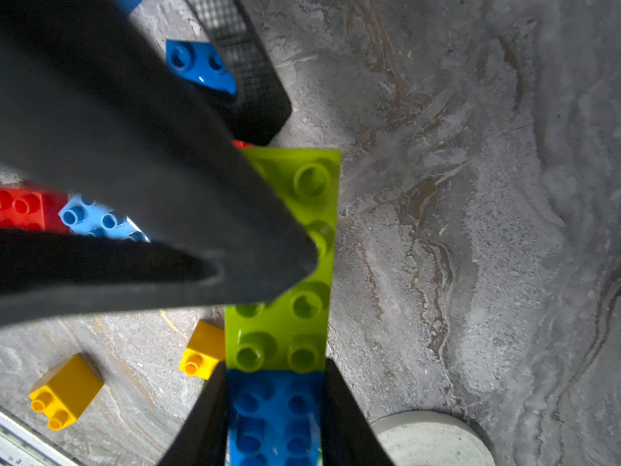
Please identify which of the surface at <577, 355> and the lime brick at <311, 181> is nearest the camera.
lime brick at <311, 181>
I want to know how far the blue brick at <273, 419> is from the camera. (Unit: mm) Just the number.
85
Need to know if the surface at <39, 332> is further from the camera than the surface at <290, 325>.
yes
Say the depth of the surface at <254, 46>. (Unit: mm) Just the number.
61
Checking: how far is the blue brick at <273, 419> from the surface at <310, 382>? (Unit: mm) Just the number.
17
If I'm looking through this camera, how far away is the surface at <434, 356>? (Unit: mm) Just the number.
210
Compute the depth of the surface at <310, 382> in camera coordinates. (Unit: mm) Just the number.
84
Distance of the surface at <289, 397> from the lens? (Unit: mm) Just the number.
83
